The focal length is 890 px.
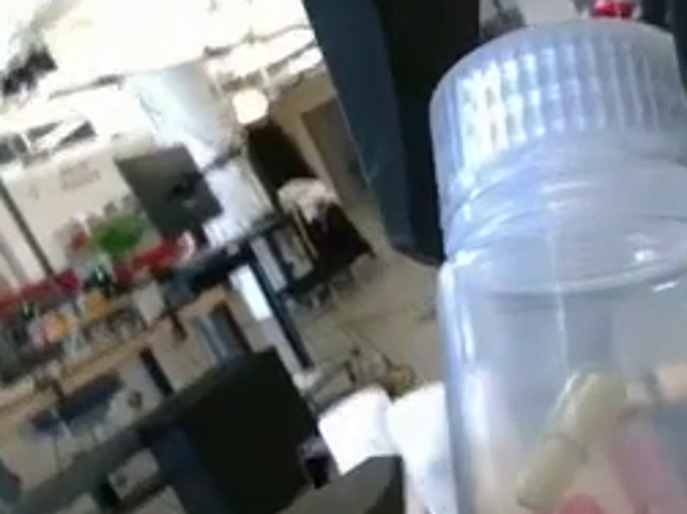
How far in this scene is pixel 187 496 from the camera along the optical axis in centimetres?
347.2

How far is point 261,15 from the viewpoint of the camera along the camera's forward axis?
5.695m

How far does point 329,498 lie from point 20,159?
17.407 ft

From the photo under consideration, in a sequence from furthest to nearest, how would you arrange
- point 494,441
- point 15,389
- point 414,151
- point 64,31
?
1. point 64,31
2. point 15,389
3. point 414,151
4. point 494,441

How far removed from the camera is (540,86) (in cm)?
9.7

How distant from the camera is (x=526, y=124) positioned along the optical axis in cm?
9.6

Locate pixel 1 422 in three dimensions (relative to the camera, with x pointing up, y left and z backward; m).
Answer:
(-0.592, 1.177, -3.349)

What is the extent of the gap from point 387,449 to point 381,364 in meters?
4.058

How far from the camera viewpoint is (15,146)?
5.187 meters

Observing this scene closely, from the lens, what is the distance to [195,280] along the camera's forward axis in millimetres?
4388

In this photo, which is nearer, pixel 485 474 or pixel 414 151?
pixel 485 474

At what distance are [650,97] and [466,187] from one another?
2.2 cm

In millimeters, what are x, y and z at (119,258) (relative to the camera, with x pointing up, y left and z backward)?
(-18, 950, -4155)

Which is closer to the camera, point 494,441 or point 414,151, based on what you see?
point 494,441

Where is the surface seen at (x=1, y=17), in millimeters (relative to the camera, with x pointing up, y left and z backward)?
(1264, 1782, -5338)

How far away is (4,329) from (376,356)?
164.5 centimetres

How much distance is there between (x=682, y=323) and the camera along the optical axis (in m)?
0.084

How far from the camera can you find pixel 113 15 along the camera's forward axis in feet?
17.957

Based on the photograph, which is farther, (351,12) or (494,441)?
(351,12)

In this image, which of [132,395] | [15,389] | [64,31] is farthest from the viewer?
[64,31]

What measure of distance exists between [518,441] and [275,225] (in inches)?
201.97

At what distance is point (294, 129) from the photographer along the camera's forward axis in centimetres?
560.4
